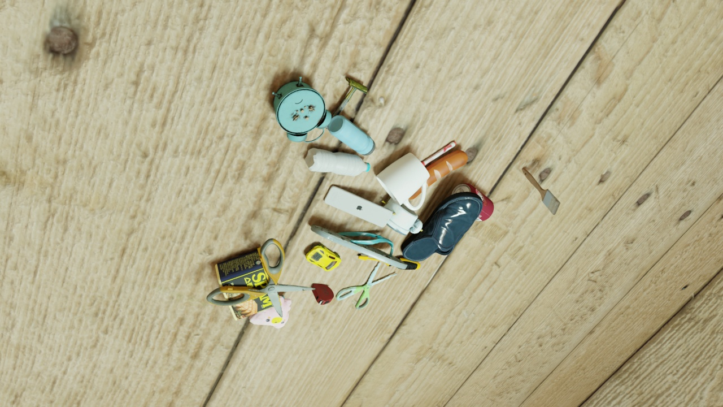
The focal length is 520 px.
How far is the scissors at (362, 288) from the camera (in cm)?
134.4
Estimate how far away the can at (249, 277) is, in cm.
111.2
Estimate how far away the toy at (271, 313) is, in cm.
121.5
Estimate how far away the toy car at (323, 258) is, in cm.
119.9
